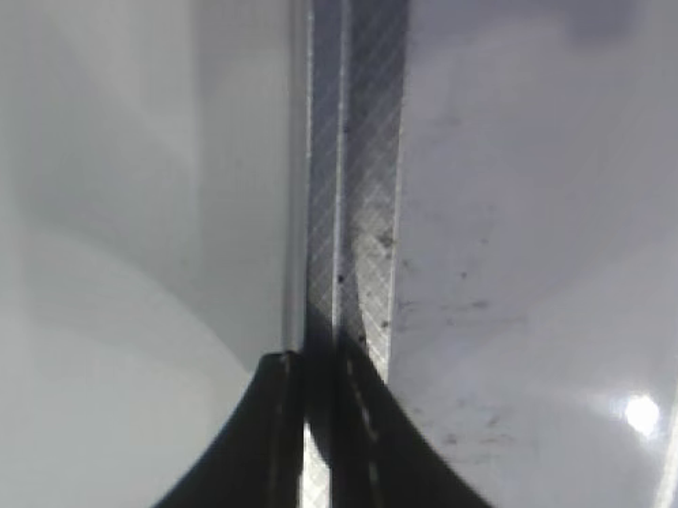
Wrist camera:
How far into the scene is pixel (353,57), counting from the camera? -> Approximately 10.2 centimeters.
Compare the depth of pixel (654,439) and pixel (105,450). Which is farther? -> Pixel (654,439).
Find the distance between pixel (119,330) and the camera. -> Approximately 11.3 centimeters.
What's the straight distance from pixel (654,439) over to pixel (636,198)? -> Approximately 5.3 centimeters.
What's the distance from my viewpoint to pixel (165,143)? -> Approximately 10.4 centimeters.
